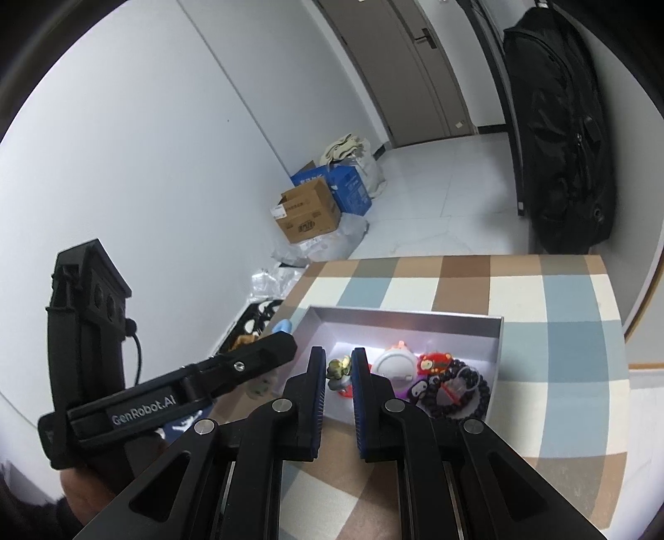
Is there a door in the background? Yes, there is a door in the background.
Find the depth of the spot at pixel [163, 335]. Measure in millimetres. Measured from the camera, the spot at pixel [163, 335] is 819 mm away.
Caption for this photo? A black gripper reaches into an open tray of small items on a checkered tablecloth.
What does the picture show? It shows a black gripper over a shallow box of small colorful items on a checkered table, with cardboard boxes, a black bag and a door behind.
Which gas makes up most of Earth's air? Nitrogen
